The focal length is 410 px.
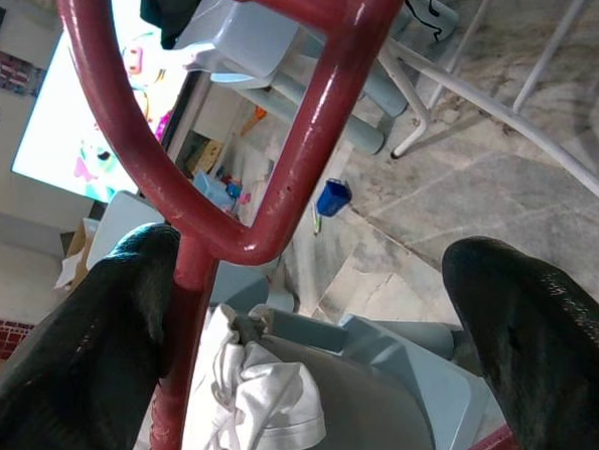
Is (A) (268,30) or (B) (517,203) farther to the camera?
(B) (517,203)

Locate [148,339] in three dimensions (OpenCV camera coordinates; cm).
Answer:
(-2.7, 2.1, 7.3)

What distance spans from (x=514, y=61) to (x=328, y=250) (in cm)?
74.1

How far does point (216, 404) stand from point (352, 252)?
3.028 feet

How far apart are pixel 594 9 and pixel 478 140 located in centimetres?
34.0

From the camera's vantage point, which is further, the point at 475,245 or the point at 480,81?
the point at 480,81

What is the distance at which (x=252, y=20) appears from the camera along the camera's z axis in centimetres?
25.6

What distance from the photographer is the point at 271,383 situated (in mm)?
356

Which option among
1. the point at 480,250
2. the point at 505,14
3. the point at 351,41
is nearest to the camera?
the point at 351,41

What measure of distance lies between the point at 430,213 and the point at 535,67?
1.307 feet

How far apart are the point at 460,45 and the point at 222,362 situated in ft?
3.397

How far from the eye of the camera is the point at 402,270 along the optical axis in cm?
107.3

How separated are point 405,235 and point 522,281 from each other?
1.065m

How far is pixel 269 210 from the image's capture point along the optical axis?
0.218 feet

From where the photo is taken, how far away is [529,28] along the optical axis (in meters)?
0.971

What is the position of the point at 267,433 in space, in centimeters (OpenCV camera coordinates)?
(-2.8, 17.9, 34.6)

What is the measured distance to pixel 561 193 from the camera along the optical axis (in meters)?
0.814

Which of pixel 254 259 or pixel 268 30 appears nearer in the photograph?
pixel 254 259

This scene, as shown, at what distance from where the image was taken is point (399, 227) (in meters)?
1.134

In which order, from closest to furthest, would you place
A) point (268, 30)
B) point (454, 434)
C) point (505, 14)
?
point (268, 30), point (454, 434), point (505, 14)

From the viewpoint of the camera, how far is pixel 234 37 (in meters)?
0.266

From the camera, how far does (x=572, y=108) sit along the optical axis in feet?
2.780

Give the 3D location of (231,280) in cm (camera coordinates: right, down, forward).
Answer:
(-11.3, 9.1, 66.2)
